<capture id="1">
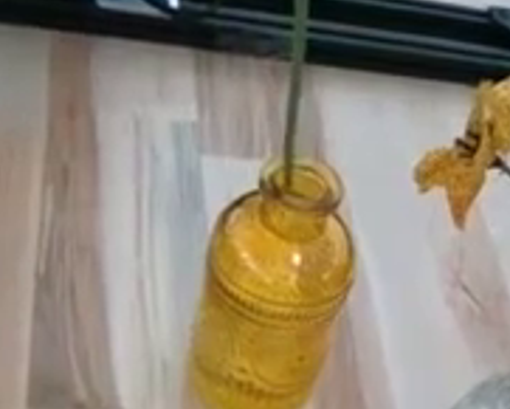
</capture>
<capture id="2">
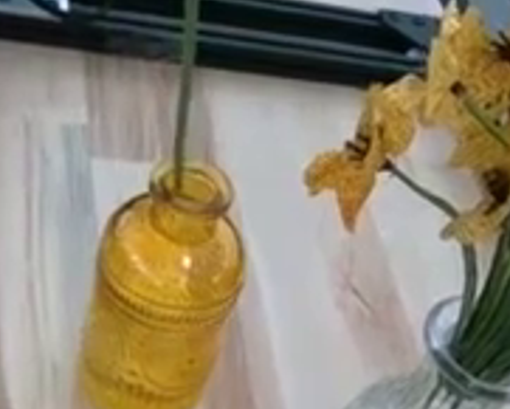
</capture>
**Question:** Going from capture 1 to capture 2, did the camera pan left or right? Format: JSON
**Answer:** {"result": "right"}

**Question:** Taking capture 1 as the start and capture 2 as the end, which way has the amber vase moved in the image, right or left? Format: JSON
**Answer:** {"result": "left"}

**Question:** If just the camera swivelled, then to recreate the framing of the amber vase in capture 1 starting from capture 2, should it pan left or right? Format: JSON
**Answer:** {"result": "left"}

